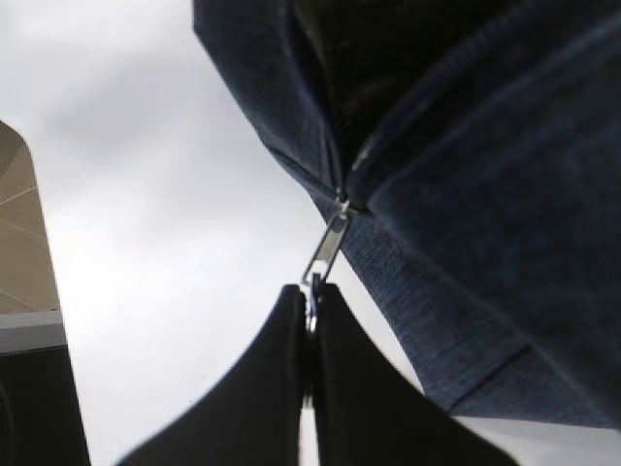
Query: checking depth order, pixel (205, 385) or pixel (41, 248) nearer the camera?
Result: Between pixel (41, 248) and pixel (205, 385), the nearer to the camera turns out to be pixel (205, 385).
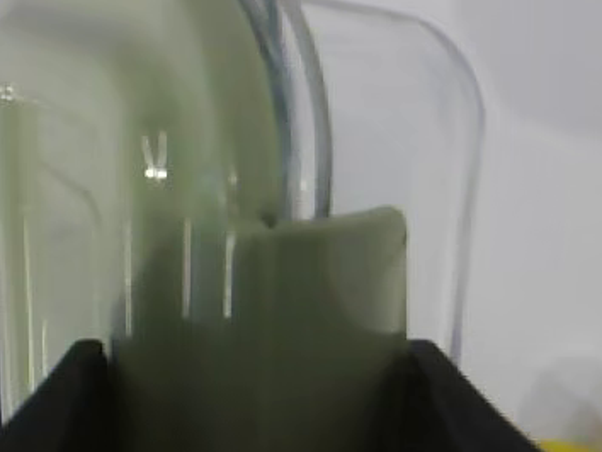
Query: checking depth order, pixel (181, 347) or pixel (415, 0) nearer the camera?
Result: Between pixel (415, 0) and pixel (181, 347), the nearer to the camera turns out to be pixel (181, 347).
